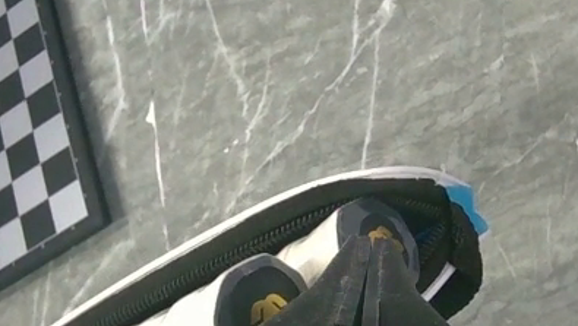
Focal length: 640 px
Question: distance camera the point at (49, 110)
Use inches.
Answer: ~24.6 inches.

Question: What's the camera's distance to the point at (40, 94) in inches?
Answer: ~25.0 inches.

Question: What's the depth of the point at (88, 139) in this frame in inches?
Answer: ~23.8 inches.

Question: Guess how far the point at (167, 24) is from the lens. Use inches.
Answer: ~23.9 inches.

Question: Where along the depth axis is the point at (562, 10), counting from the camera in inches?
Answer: ~16.7 inches.

